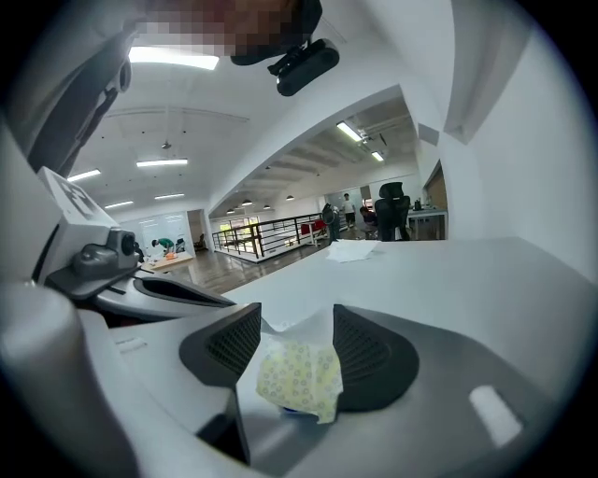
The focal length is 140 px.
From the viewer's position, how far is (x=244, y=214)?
5449mm

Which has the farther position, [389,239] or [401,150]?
[401,150]

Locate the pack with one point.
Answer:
[299,378]

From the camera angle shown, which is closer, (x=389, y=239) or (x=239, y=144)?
(x=389, y=239)

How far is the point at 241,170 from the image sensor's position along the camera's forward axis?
3.19 meters

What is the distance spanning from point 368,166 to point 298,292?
6411mm

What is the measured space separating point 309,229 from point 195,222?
5.12 meters

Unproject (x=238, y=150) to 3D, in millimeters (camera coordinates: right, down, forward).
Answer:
(-1450, -2159, 3119)

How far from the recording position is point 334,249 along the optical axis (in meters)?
0.65

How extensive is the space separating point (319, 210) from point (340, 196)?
3.554ft

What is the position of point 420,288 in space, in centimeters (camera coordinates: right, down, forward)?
(29.8, 12.6, 25.8)

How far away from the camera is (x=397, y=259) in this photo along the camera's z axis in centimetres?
45.0

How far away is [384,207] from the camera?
58.83 inches

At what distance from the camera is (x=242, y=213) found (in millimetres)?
5432

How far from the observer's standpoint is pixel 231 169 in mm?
3610

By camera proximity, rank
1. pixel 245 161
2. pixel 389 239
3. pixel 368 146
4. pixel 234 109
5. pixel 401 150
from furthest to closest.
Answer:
pixel 401 150, pixel 368 146, pixel 245 161, pixel 234 109, pixel 389 239

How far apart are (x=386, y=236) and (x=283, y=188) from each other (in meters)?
4.71

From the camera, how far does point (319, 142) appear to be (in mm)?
4082
